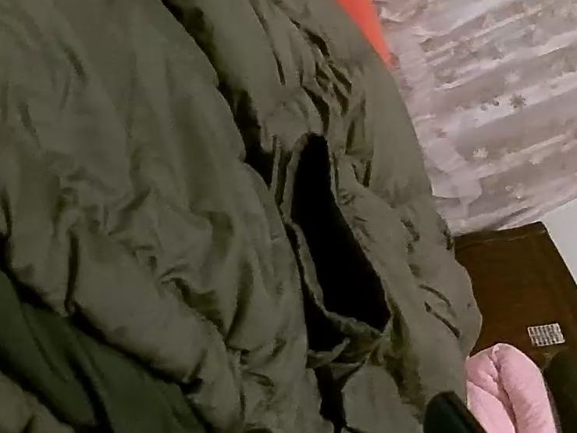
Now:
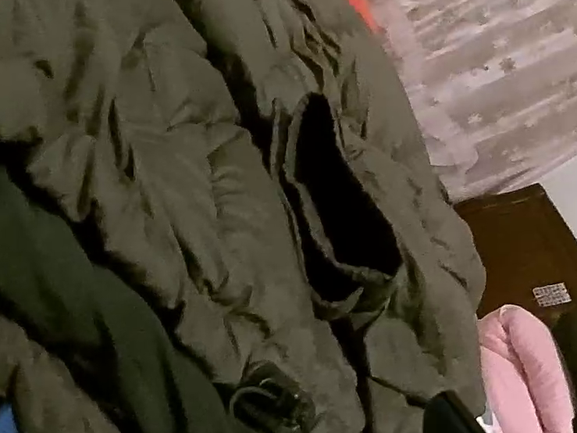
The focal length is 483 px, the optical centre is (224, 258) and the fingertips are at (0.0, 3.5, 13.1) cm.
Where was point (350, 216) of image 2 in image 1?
[338, 267]
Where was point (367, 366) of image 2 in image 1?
[343, 416]
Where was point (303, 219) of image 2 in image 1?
[299, 261]
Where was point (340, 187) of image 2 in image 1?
[331, 235]
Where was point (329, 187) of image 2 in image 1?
[321, 234]
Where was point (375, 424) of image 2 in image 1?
out of view
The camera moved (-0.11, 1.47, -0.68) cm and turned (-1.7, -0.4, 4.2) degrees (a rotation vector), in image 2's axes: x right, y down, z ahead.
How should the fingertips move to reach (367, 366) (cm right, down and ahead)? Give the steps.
In image 1: (343, 416)
Lens distortion: too large to triangulate
Depth by eye ≈ 24.4 cm
Right of the camera ≈ 7.6 cm
Down from the camera ≈ 5.7 cm
Offset = (right, down, depth) − fingertips = (7.6, 5.7, 24.4) − (0.0, 3.5, 13.1) = (7.6, 2.2, 11.3) cm
Would closing now pinch that exact spot? no
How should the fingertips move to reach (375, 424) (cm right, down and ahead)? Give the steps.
In image 1: out of view, so can't triangulate
Depth by eye ≈ 22.3 cm
Right of the camera ≈ 7.6 cm
Down from the camera ≈ 8.3 cm
Offset = (right, down, depth) − fingertips = (7.6, 8.3, 22.3) − (0.0, 3.5, 13.1) = (7.6, 4.8, 9.2) cm
Would closing now pinch that exact spot? no
